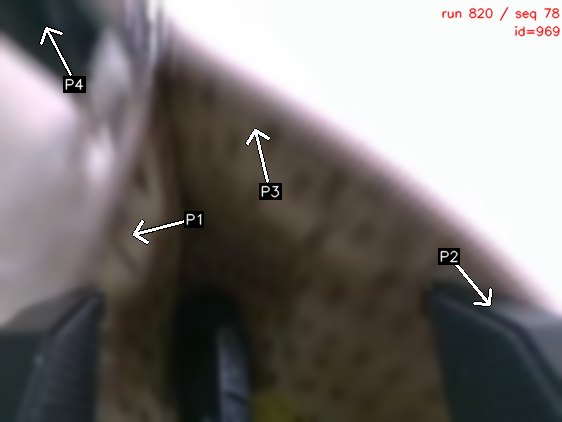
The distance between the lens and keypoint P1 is 0.12 meters.
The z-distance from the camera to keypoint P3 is 0.11 meters.
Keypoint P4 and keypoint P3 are 0.07 meters apart.
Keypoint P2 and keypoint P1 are 0.06 meters apart.
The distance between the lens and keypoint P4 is 0.14 meters.
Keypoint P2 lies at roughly 0.09 meters from the camera.
